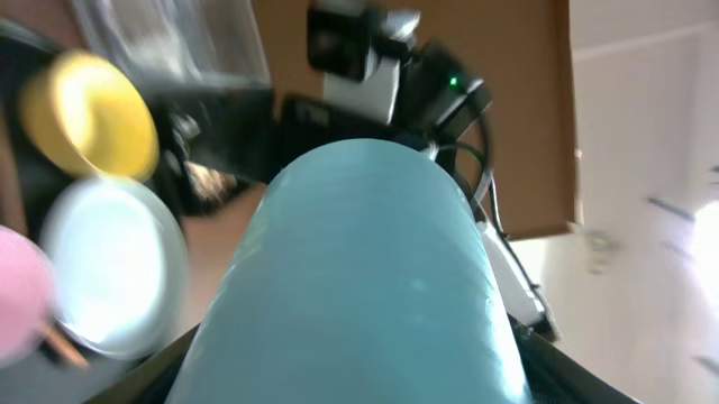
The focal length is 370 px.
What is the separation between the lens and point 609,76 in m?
2.37

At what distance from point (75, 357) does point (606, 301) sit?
128.87 inches

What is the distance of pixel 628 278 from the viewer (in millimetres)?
2679

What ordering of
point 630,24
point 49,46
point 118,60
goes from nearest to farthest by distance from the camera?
point 49,46 → point 118,60 → point 630,24

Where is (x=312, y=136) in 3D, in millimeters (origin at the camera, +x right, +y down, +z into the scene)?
(-31, -43, 237)

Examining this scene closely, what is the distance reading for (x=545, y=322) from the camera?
42.2 centimetres

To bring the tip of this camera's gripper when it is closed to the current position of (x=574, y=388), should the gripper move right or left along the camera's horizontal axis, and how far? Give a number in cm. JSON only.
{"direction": "right", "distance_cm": 3.6}

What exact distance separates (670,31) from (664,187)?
3.311ft

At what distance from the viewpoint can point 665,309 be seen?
269.0cm

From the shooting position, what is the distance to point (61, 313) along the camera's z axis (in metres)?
0.32

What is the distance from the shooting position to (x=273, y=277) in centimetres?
7.1

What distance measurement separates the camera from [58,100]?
314 millimetres

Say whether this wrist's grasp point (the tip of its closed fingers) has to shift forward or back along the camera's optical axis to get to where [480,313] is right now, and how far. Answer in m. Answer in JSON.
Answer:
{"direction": "back", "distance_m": 0.026}

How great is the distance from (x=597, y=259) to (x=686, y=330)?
875 millimetres

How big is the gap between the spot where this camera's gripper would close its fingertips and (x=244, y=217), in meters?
0.68

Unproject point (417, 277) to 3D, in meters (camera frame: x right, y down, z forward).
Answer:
(0.011, 0.014, 0.068)

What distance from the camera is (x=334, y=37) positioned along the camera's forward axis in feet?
0.69

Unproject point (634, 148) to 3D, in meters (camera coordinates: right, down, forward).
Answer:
(1.868, -0.370, 2.461)

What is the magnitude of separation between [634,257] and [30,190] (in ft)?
10.78

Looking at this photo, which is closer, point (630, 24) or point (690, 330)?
point (630, 24)

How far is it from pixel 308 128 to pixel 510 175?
794mm

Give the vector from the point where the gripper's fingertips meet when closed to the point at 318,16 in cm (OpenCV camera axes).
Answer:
(-2.3, -14.1, 11.3)

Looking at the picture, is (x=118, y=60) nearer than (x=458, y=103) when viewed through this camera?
No

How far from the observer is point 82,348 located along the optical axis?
0.33m

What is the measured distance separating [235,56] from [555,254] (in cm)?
270.3

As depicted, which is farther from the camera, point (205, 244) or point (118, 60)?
point (205, 244)

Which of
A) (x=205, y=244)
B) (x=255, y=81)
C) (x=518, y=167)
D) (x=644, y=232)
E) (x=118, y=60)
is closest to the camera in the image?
(x=118, y=60)
